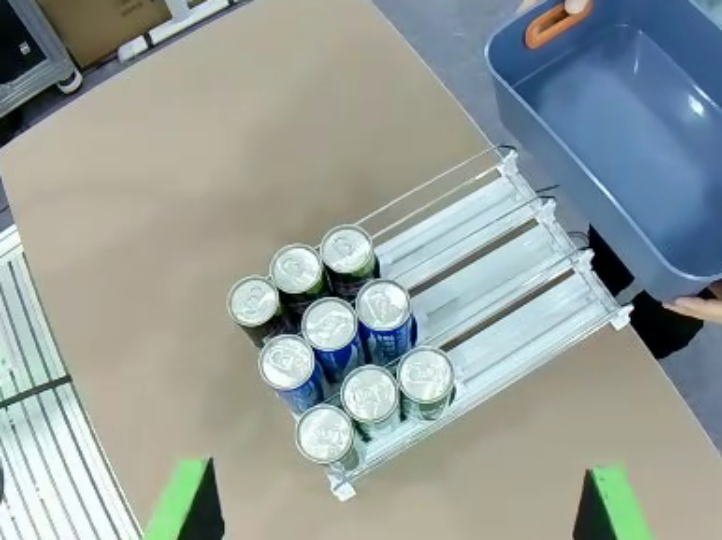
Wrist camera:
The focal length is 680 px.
Is the separation between point (109, 350) and the camera under 10 inches? (yes/no)
No
Say the depth of point (352, 163).
It's roughly 32.9 inches from the lens.
depth from camera for point (541, 454)
Its depth is about 27.0 inches.
What's the straight distance from point (352, 163) over to point (131, 221)?
About 11.6 inches.
I want to know how far point (384, 198) is from the camera.
32.0 inches from the camera.
quick check: point (131, 221) or point (698, 180) closer to cam?
Point (698, 180) is closer.
